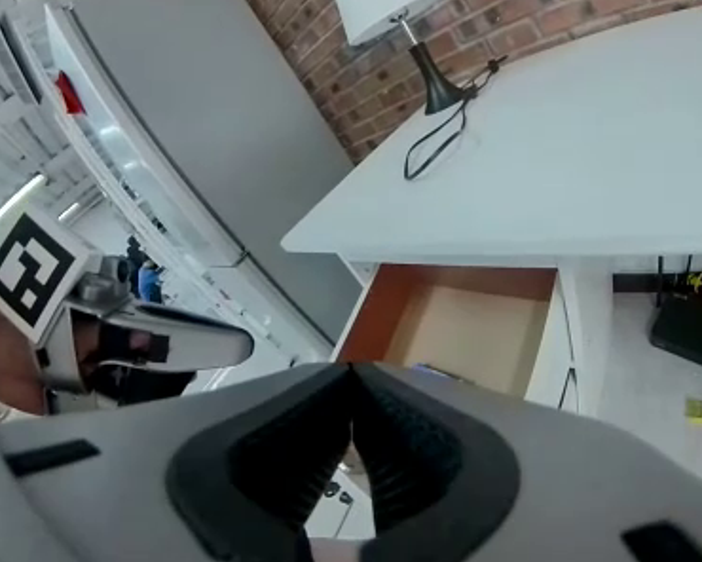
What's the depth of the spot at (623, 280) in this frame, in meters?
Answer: 0.664 m.
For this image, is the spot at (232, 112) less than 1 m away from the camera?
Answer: Yes.
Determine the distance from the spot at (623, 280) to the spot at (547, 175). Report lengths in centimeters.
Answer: 82.3 cm.
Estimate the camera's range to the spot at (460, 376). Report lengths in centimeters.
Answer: 40.0 cm.
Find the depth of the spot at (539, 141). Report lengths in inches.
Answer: 8.4 in.
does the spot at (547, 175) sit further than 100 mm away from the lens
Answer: Yes.
